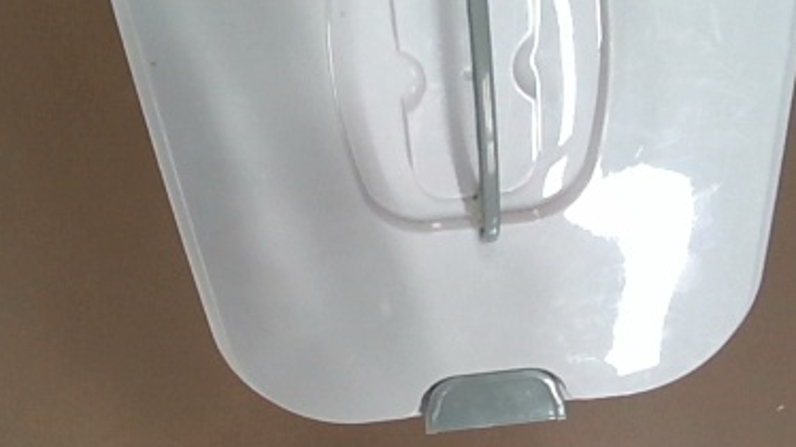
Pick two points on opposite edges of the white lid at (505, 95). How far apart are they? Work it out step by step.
Real size ≈ 23.5 cm
Edges: (141, 95), (790, 95)
Size in the image = 790 − 141 = 649 px
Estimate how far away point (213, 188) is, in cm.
31.4
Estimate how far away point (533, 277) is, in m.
0.339
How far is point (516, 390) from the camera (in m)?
0.367
